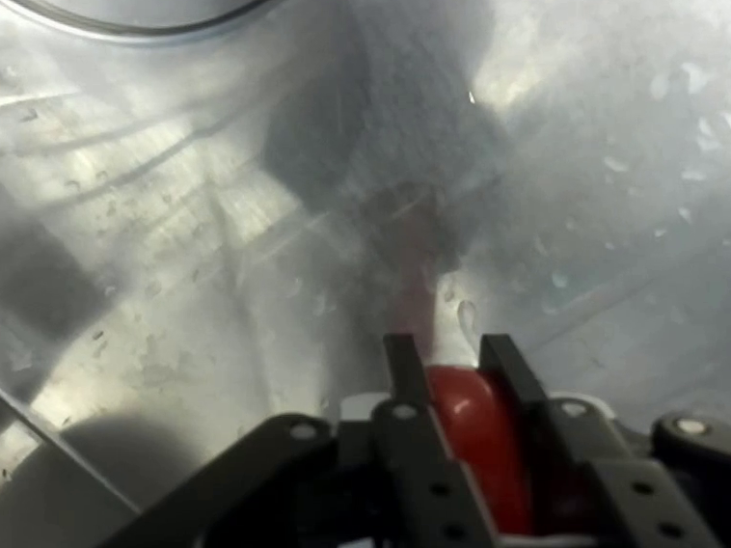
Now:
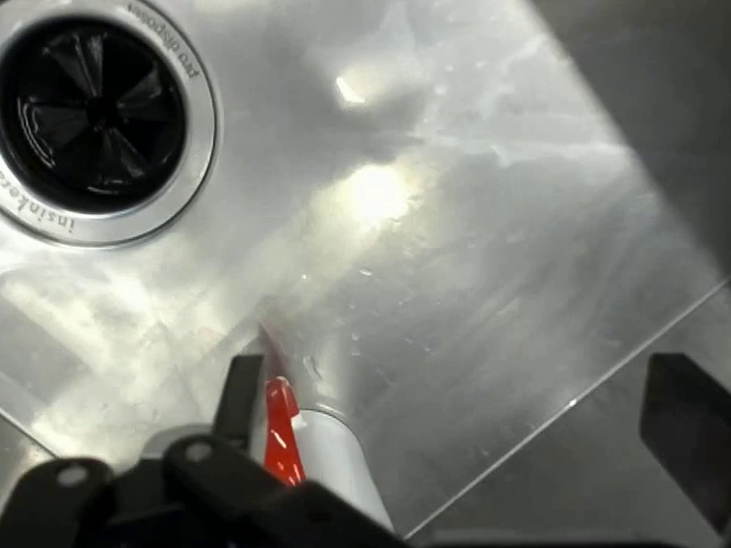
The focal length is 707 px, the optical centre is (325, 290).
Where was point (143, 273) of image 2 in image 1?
[193, 98]
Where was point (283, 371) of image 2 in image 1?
[412, 316]
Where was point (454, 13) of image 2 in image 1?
out of view
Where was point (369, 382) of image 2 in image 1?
[554, 355]
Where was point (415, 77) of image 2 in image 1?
out of view
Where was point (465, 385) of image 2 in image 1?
[711, 382]
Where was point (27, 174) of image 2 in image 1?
out of view
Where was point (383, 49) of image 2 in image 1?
out of view
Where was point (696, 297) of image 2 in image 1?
out of view
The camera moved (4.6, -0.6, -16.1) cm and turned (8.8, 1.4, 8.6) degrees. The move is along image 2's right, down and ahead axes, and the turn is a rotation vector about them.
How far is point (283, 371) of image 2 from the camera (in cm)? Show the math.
In image 1: (412, 316)
Lens distortion: small
Corrected for the turn = (412, 316) rotated by (-8.8, -1.4, -8.6) degrees = (407, 413)
Parallax in x = 407 − 283 = 124 px
Pixels from centre = 407 − 325 = 82 px
Depth = (focal length × move right − pixels from centre × move ahead) ÷ parallax = (707 × 4.6 − 82 × (-16.1)) ÷ 124 = (3252.2 − (-1320.2)) ÷ 124 = 4572.4 ÷ 124 = 36.9 cm
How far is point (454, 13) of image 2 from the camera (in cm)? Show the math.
In image 1: out of view, so can't triangulate
Depth by eye ≈ 31.6 cm
